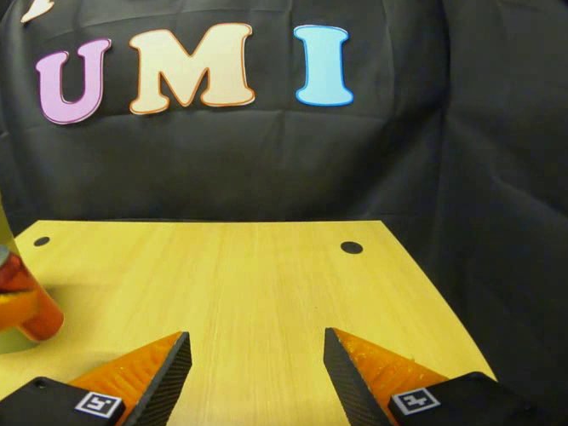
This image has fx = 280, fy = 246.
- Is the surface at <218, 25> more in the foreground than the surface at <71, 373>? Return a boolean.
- False
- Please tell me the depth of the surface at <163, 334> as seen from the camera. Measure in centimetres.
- Approximately 35.3 cm.
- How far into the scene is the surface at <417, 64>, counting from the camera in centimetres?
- Approximately 70.6 cm.
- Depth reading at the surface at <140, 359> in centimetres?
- Approximately 10.1 cm.
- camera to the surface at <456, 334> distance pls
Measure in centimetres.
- Approximately 37.3 cm.
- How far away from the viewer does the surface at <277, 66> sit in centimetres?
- Approximately 67.4 cm.
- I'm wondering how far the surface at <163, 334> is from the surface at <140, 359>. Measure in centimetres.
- Approximately 30.3 cm.
